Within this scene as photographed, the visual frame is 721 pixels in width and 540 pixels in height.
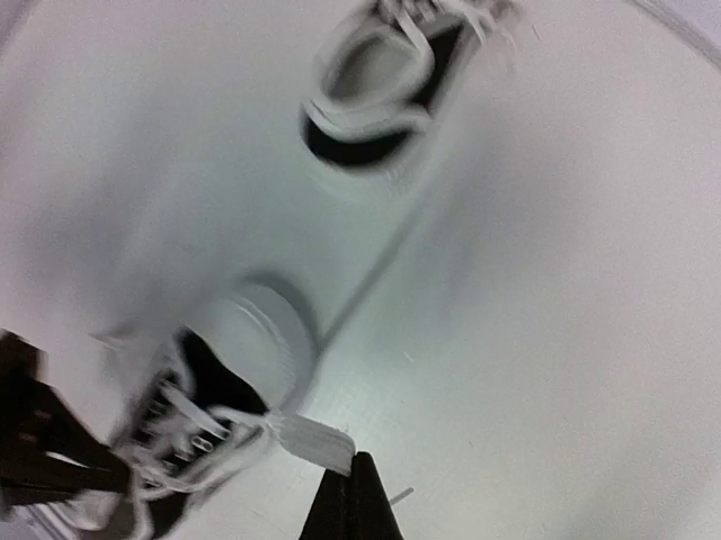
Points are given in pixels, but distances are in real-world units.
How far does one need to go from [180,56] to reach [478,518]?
0.44m

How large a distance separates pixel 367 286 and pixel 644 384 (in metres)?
0.21

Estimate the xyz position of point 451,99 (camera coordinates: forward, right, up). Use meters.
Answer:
(0.244, 0.068, 0.118)

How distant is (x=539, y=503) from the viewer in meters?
0.22

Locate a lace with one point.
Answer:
(310,441)

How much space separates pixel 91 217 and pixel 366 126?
0.26 m

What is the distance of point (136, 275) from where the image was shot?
0.901ft

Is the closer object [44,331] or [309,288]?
[309,288]

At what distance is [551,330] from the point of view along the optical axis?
0.751 feet

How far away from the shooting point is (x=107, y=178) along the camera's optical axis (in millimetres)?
284

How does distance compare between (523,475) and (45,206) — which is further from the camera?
(45,206)

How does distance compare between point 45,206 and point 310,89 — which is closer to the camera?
point 310,89

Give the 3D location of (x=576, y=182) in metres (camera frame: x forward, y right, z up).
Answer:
(0.230, 0.152, 0.060)

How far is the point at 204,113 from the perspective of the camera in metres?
0.27

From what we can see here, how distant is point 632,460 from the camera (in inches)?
8.39

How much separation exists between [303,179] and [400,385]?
5.95 inches

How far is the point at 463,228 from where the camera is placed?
0.24 m

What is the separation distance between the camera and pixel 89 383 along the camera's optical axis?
280 mm
